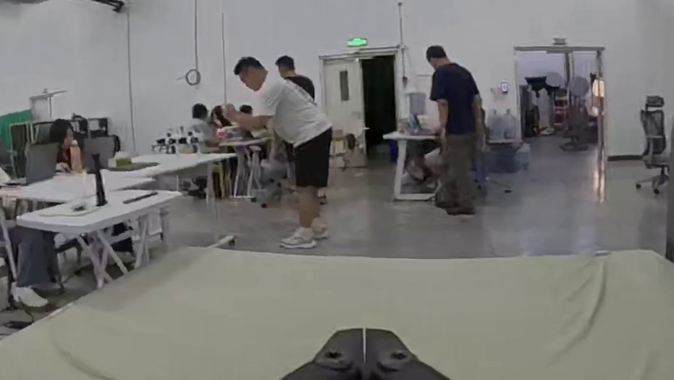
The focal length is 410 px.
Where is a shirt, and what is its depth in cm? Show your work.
Location: (451, 84)
Opposite edges: (452, 134), (456, 64)
Size in the image = √((456 − 452)² + (134 − 64)²) = 70 px
Physical size ≈ 69.5 cm
Distance = focal length × physical size / size in the image = 410 × 69.5 / 70 = 407.1 cm
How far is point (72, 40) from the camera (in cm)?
819.5
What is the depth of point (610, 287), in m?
1.057
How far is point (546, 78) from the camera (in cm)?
704.4
